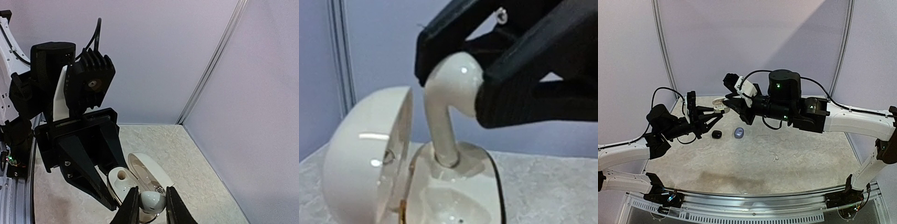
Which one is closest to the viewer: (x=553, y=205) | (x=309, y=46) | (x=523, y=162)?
(x=553, y=205)

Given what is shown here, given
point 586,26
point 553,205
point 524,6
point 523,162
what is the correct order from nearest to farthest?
point 586,26
point 524,6
point 553,205
point 523,162

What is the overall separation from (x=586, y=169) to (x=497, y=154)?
19.6 cm

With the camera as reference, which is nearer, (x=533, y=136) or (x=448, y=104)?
(x=448, y=104)

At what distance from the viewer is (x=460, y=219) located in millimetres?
73

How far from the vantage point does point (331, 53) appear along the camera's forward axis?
0.929 metres

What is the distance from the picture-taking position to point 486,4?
101mm

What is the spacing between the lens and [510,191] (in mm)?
672

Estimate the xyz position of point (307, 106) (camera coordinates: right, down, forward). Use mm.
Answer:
(-337, -10, 856)

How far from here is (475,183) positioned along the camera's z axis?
82mm

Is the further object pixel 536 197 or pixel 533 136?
pixel 533 136

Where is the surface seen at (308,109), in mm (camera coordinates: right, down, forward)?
(-335, -2, 858)

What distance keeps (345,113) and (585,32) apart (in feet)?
3.184

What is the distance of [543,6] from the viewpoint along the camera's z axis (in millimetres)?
134

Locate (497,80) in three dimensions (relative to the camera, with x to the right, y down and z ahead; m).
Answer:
(0.011, -0.007, 0.085)

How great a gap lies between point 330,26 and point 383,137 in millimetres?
907

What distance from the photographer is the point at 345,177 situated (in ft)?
0.255

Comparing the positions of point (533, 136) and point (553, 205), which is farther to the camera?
point (533, 136)

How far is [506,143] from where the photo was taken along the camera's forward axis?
870 millimetres

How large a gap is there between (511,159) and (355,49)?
18.95 inches

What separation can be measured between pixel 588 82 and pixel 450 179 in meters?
0.067

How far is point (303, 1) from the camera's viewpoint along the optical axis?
79.7cm
